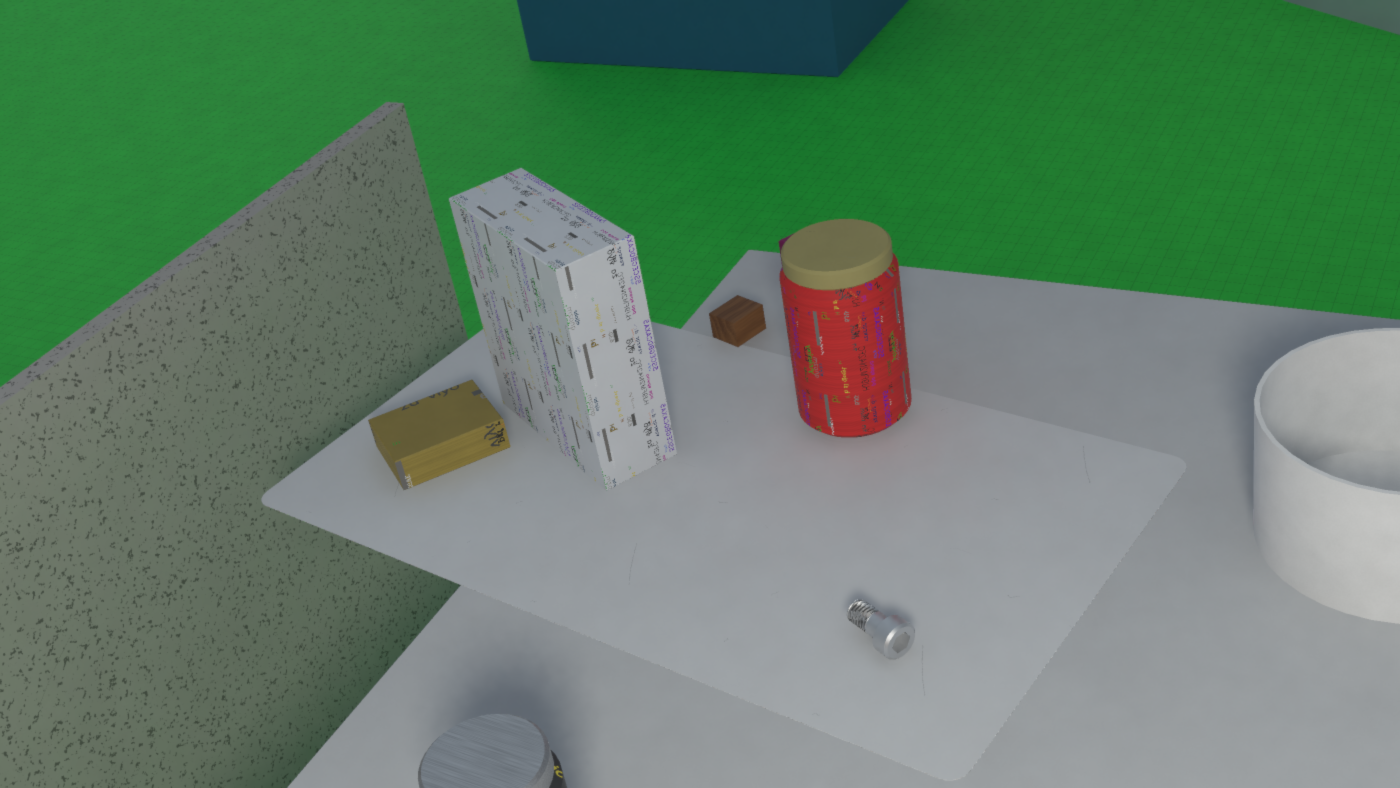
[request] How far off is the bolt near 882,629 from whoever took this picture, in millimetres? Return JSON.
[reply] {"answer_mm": 965}
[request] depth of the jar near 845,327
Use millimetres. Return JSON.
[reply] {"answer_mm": 1109}
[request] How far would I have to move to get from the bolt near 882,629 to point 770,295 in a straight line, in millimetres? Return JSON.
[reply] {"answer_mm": 448}
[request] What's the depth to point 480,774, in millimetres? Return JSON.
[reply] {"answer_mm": 774}
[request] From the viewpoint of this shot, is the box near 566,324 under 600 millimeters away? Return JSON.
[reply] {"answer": false}
